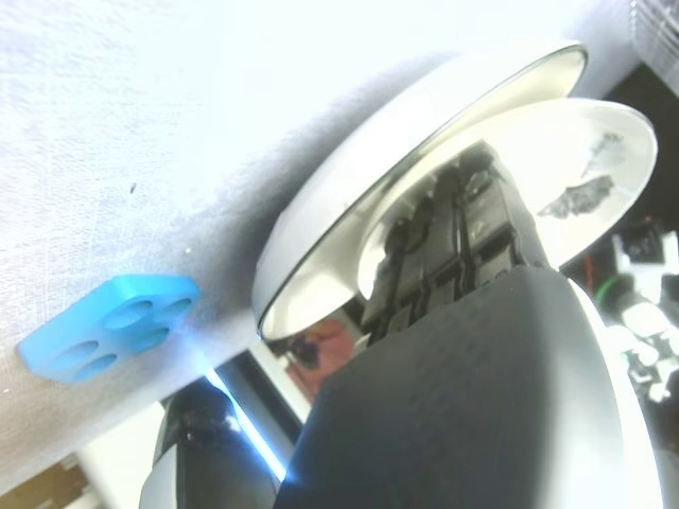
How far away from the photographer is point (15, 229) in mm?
63

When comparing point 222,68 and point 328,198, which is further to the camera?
point 328,198

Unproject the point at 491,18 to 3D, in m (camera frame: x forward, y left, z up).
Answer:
(0.115, -0.043, 0.084)

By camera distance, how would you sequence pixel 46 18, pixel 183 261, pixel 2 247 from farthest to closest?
pixel 183 261 > pixel 2 247 > pixel 46 18

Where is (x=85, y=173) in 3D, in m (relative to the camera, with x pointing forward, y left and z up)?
(0.064, 0.051, 0.018)

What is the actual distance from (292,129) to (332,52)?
0.022m

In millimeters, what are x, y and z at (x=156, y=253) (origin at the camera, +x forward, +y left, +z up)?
(99, 58, 5)

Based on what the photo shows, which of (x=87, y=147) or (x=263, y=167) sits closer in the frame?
(x=87, y=147)

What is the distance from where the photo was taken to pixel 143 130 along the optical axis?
0.065 metres

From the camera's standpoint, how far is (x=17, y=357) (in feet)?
0.305

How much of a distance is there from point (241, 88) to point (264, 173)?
0.031 m

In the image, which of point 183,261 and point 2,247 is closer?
point 2,247

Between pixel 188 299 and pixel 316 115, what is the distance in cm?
7.6

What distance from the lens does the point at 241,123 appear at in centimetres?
8.0

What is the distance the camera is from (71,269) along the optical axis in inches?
3.18

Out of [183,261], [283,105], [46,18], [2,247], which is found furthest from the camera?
[183,261]

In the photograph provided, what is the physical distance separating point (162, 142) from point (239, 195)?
1.30 inches

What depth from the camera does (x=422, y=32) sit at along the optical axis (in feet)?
0.316

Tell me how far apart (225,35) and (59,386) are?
0.441 ft

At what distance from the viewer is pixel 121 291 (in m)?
0.095

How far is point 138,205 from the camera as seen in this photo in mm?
79

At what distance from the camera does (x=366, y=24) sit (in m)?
0.080

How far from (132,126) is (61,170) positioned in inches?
0.56
